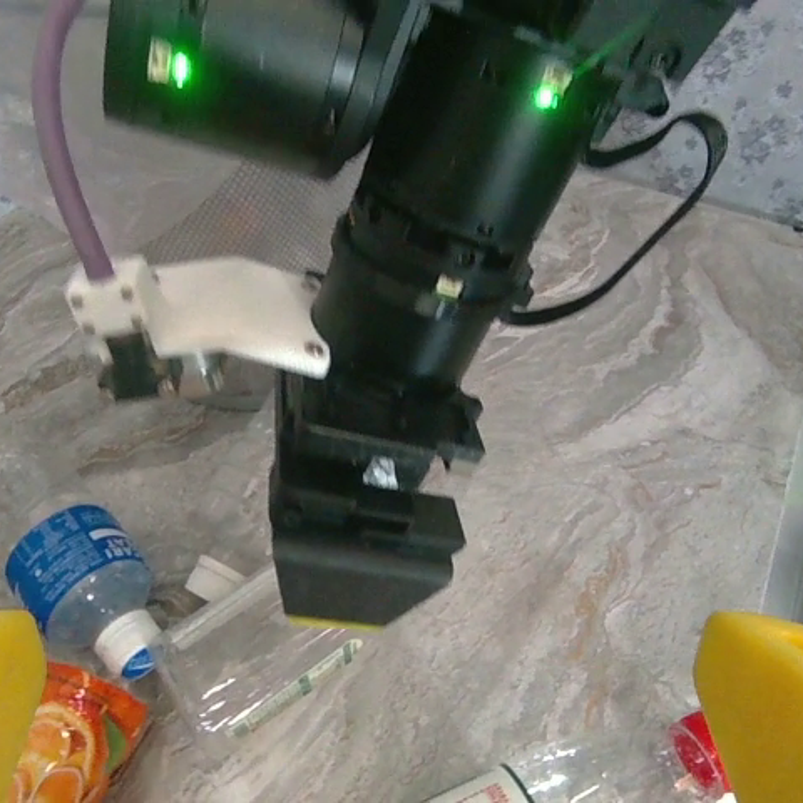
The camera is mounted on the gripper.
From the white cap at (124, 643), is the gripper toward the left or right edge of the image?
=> right
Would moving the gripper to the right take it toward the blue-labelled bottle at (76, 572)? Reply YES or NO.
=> NO
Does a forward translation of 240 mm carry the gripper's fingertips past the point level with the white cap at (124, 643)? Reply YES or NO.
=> YES
